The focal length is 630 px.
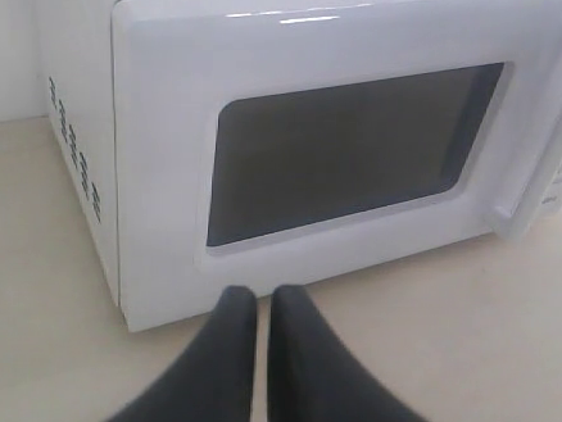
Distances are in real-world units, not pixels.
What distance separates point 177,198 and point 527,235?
37.3 centimetres

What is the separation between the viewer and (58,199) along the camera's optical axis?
565 mm

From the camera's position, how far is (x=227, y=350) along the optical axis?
90mm

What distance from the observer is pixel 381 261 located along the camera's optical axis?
20.82 inches

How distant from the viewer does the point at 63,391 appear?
42.6 centimetres

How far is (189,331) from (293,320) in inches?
15.17

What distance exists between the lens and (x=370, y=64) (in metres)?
0.381

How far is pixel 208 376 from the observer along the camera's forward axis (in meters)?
0.083

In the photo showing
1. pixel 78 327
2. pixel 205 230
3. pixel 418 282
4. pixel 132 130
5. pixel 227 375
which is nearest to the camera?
pixel 227 375

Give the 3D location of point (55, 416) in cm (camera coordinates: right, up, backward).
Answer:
(-14.5, -13.2, -41.3)

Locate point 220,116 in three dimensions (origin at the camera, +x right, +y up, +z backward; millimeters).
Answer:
(-35, 55, -364)

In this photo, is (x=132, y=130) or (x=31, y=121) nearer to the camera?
(x=132, y=130)

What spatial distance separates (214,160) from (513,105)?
0.234 meters

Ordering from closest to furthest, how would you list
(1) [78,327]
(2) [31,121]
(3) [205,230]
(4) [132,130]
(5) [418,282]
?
1. (4) [132,130]
2. (3) [205,230]
3. (1) [78,327]
4. (5) [418,282]
5. (2) [31,121]

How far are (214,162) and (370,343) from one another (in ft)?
0.649

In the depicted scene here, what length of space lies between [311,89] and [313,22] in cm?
4.3

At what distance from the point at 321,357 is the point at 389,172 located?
38.8 centimetres

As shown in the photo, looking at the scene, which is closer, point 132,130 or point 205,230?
point 132,130

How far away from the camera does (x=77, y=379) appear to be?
1.425ft

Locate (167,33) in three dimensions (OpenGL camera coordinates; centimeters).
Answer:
(-5.8, 9.0, -31.8)

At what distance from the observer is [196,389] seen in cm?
7.9

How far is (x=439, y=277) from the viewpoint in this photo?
0.550 meters

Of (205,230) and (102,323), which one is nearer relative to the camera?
(205,230)
